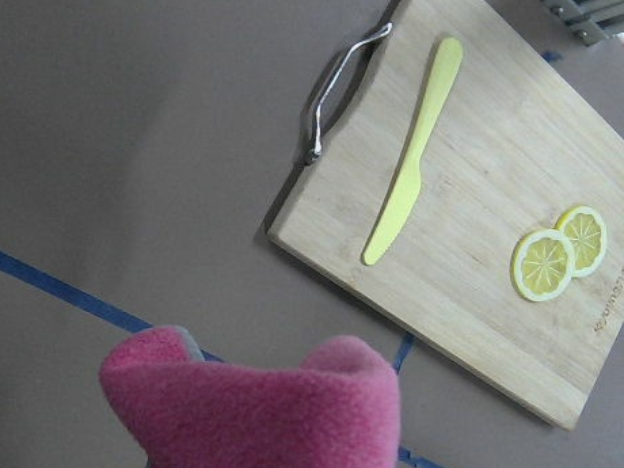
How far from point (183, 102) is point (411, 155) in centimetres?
16.5

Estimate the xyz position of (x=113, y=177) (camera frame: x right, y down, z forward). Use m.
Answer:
(-0.122, -0.035, 0.382)

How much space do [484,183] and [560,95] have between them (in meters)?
0.104

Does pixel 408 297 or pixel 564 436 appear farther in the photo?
pixel 564 436

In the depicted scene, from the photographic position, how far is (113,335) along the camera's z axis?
38.5 centimetres

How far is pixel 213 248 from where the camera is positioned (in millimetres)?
412

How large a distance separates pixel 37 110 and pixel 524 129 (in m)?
0.357

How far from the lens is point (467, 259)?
48.8 cm

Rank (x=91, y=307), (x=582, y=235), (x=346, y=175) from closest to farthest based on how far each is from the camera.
(x=91, y=307)
(x=346, y=175)
(x=582, y=235)

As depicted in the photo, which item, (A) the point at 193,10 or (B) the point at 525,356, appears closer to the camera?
(A) the point at 193,10

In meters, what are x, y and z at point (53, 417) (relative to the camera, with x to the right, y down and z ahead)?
(-0.156, 0.111, 0.370)

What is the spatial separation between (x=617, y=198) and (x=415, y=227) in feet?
0.691

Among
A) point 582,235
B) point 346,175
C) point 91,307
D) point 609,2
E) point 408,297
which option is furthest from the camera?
point 582,235

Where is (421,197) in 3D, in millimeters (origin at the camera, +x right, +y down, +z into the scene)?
(79, -26, 467)

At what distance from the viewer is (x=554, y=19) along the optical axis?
0.533 m

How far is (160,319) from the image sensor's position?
398mm

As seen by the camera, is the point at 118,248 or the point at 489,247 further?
the point at 489,247

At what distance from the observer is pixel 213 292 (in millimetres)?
413

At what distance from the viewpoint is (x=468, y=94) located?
0.481 meters

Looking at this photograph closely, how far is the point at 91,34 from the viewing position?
0.374 m

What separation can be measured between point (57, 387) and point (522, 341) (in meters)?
0.356

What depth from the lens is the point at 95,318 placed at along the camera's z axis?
0.380 m

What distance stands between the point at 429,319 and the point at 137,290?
216 millimetres
